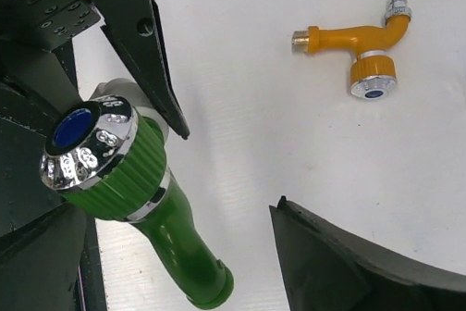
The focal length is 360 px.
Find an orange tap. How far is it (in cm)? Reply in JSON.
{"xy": [374, 78], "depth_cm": 31.9}
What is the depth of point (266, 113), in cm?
36.8
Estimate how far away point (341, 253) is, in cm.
9.0
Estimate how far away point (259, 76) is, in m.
0.38
